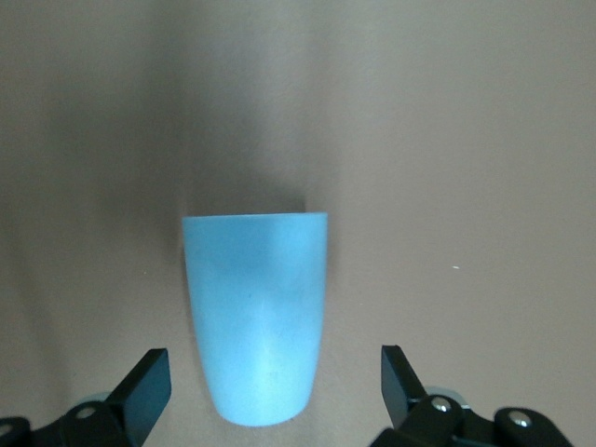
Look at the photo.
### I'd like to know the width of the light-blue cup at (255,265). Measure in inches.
Around 2.7 inches across.

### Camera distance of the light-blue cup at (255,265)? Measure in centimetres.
Estimated at 16.7 centimetres.

